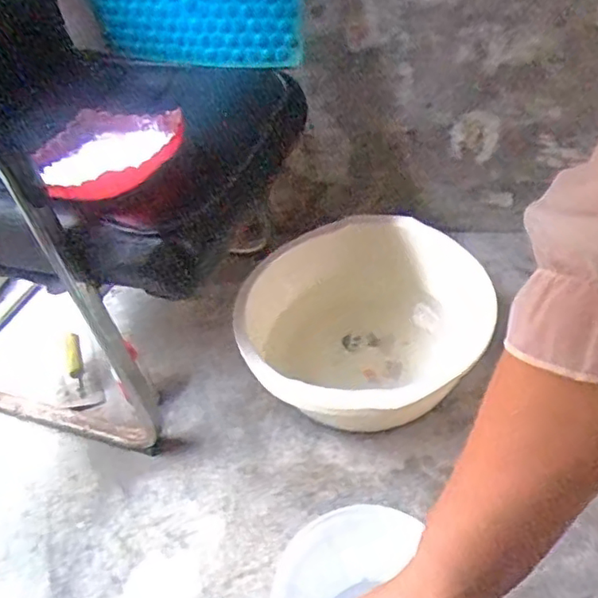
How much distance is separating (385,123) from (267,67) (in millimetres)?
303

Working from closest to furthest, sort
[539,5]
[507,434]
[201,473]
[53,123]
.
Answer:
1. [507,434]
2. [53,123]
3. [201,473]
4. [539,5]

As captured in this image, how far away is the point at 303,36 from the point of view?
1.052m

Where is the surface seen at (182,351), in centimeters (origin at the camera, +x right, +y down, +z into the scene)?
(-21.8, 9.9, 114.9)

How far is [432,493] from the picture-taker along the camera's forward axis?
3.031 ft

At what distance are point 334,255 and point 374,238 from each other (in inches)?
3.26

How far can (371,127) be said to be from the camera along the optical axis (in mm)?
1226

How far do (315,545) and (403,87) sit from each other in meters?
0.864

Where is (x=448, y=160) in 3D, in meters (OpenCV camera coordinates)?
(0.303, -0.282, 1.250)

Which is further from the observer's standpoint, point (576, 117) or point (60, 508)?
point (576, 117)

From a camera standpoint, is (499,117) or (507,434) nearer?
(507,434)

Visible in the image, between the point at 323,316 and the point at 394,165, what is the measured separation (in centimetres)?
38.1

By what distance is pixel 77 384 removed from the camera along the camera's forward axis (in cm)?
117.2

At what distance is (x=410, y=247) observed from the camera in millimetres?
1125

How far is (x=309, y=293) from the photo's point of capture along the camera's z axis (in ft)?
3.603

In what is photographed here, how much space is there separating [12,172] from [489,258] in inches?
35.96

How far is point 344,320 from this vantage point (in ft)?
3.597

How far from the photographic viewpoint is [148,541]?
949mm

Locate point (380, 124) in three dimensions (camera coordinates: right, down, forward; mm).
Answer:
(162, -348, 1226)

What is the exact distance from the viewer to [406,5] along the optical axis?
108.5 cm

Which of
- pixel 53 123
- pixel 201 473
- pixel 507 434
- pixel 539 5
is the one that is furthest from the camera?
pixel 539 5

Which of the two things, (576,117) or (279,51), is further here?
(576,117)

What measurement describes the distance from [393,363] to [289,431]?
0.214 meters
